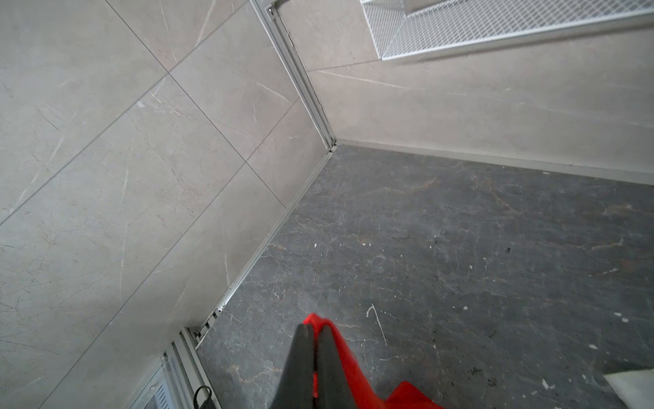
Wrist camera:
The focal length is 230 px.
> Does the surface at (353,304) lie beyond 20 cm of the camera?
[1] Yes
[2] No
1
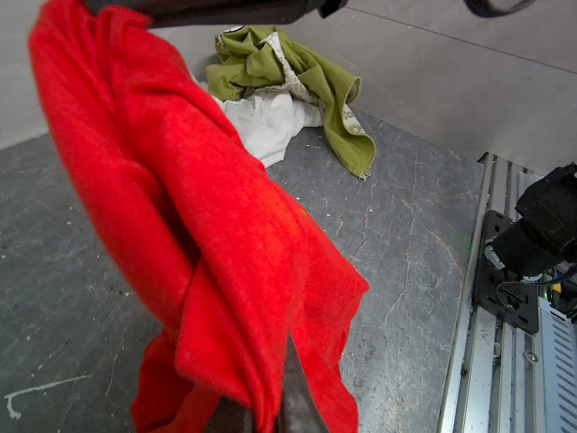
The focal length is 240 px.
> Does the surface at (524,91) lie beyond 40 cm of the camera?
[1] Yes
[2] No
1
